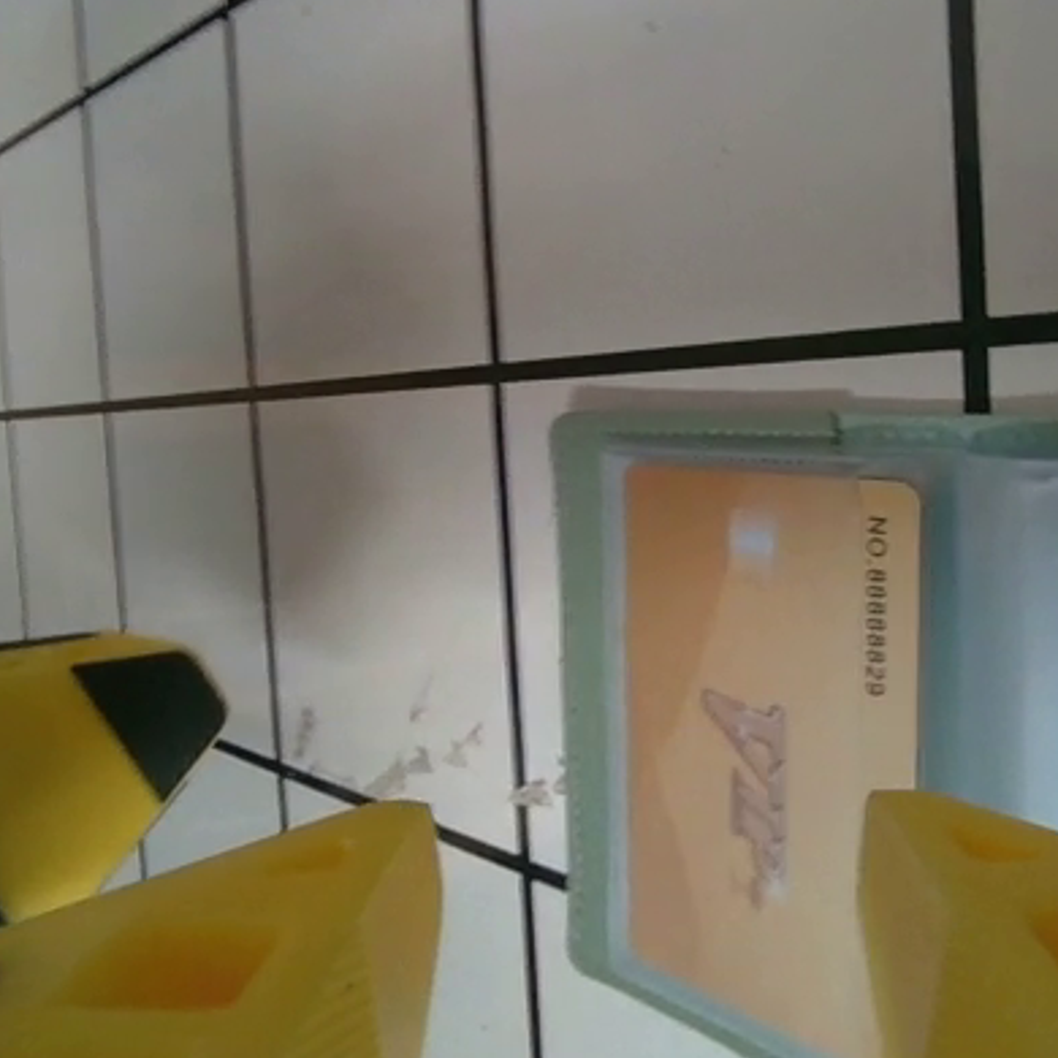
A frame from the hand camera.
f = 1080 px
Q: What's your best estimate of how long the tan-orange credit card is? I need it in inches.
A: 3.4 in
